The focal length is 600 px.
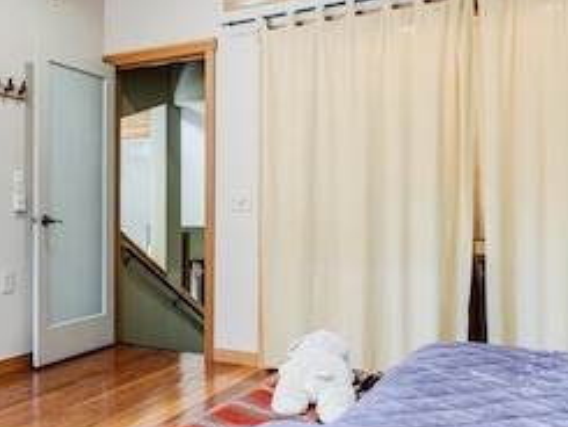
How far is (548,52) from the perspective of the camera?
341 cm

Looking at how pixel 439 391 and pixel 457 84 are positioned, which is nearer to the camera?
pixel 439 391

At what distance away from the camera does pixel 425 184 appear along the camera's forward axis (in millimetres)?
3577

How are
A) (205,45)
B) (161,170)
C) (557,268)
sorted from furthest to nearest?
1. (161,170)
2. (205,45)
3. (557,268)

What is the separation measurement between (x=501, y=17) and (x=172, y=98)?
3.45m

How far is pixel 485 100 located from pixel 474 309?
114 centimetres

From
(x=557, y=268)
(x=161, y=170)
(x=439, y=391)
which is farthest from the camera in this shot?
(x=161, y=170)

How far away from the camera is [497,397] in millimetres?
1502

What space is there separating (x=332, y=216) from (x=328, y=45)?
1.04m

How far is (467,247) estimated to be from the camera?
3.52 m

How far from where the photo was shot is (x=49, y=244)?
3.73 meters

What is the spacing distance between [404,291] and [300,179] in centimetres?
90

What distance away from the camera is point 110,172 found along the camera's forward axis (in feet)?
14.2

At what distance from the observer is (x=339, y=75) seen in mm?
3748

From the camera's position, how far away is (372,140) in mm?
3699

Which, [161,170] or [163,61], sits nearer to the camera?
[163,61]

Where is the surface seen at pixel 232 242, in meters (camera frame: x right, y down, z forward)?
(-0.37, 0.20, 4.05)

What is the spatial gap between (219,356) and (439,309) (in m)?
1.43

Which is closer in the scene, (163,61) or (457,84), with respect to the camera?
(457,84)

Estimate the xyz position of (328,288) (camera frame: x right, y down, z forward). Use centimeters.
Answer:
(23, 46, 379)

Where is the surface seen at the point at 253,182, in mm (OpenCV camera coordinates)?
(-232, -205, 3999)

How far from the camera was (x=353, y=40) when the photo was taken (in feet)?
12.2

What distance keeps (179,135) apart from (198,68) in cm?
84
